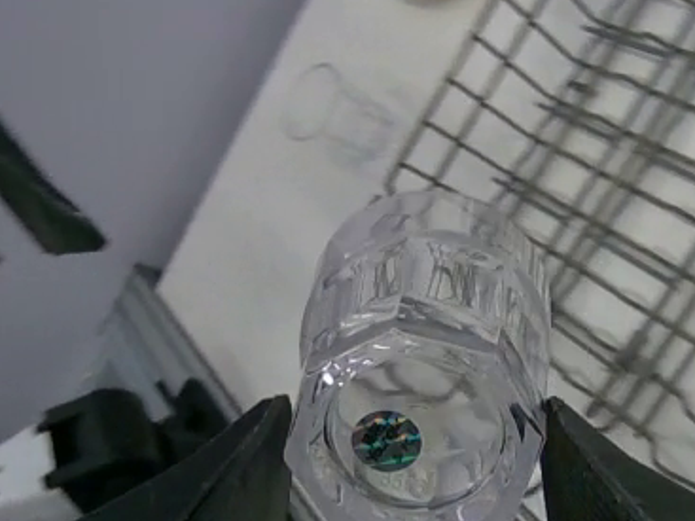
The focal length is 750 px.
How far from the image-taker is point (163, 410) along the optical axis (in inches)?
29.26

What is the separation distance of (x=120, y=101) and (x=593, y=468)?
2.396 ft

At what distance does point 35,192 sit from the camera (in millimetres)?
287

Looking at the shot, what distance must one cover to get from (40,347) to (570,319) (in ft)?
2.033

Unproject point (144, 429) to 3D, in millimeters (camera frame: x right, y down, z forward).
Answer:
(-151, 127, 571)

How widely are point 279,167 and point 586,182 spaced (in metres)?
0.336

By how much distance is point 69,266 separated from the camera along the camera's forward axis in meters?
0.815

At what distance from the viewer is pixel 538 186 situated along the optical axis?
49.2cm

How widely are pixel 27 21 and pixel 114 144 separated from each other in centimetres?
13.7

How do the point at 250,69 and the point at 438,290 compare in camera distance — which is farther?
the point at 250,69

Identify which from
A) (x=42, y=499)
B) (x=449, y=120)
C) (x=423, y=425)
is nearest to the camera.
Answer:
(x=423, y=425)

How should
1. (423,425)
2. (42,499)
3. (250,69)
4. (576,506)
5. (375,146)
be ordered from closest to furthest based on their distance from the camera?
(576,506) < (423,425) < (42,499) < (375,146) < (250,69)

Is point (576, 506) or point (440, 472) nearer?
point (576, 506)

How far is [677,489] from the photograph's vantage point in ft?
0.287

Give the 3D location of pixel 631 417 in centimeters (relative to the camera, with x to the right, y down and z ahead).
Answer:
(16.1, 8.9, 40.5)

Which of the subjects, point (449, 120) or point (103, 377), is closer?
point (449, 120)

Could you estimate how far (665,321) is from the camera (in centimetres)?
40.5

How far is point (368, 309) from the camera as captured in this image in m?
0.143

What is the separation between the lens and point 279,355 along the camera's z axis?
64.9 centimetres

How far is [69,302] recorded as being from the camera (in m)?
0.836

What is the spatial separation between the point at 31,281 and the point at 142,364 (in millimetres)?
144

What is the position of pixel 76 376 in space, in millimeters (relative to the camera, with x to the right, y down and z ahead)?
(-311, 134, 886)

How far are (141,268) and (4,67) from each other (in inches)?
9.89
